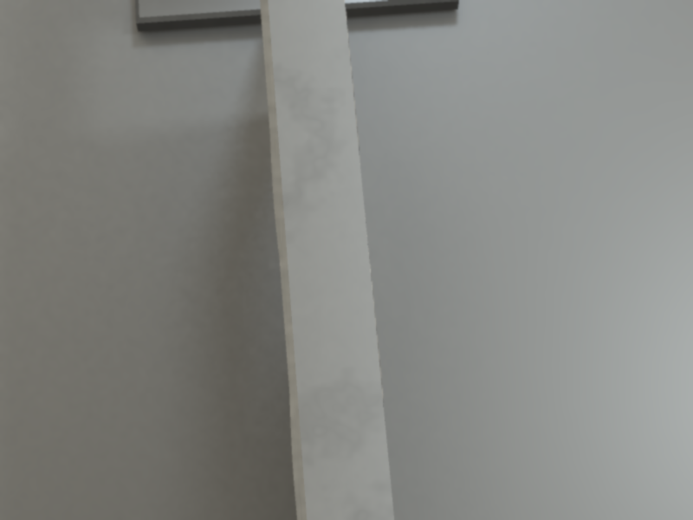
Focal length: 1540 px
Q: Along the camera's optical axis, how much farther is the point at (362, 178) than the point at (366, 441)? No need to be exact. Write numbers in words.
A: two hundred twenty-nine millimetres
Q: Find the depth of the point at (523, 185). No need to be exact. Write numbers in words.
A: seven hundred thirty-six millimetres
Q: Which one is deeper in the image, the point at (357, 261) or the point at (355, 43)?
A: the point at (355, 43)
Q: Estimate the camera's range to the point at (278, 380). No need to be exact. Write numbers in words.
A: six hundred ninety-nine millimetres
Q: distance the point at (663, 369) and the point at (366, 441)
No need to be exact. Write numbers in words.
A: two hundred thirty-eight millimetres
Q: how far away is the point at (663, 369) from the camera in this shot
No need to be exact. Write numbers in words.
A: seven hundred two millimetres
